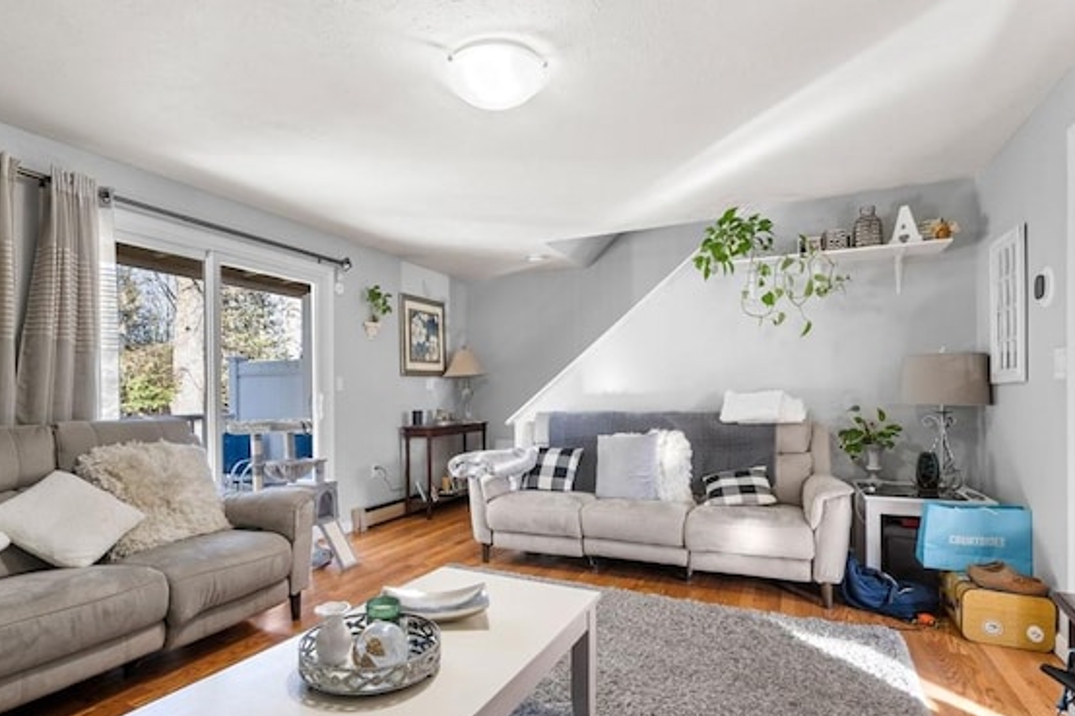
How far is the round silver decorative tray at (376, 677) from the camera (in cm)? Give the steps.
Edge pixels: (297, 654), (441, 654)
Physical size ≈ 31.2 cm
Apparent size = 441 - 297 = 144 px
Focal length ≈ 600 px
Distance from the camera = focal length × physical size / apparent size = 600 × 31.2 / 144 = 130.0 cm
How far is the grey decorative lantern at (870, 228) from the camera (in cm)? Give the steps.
Edge pixels: (868, 205), (868, 246)
Physical size ≈ 23.5 cm
Apparent size = 246 - 205 = 41 px
Distance from the camera = focal length × physical size / apparent size = 600 × 23.5 / 41 = 343.9 cm
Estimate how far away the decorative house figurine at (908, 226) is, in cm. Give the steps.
Edge pixels: (906, 204), (906, 243)
Physical size ≈ 21.4 cm
Apparent size = 243 - 204 = 39 px
Distance from the camera = focal length × physical size / apparent size = 600 × 21.4 / 39 = 329.2 cm
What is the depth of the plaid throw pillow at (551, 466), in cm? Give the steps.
Edge pixels: (522, 476), (576, 476)
Physical size ≈ 34.9 cm
Apparent size = 576 - 522 = 54 px
Distance from the camera = focal length × physical size / apparent size = 600 × 34.9 / 54 = 387.8 cm
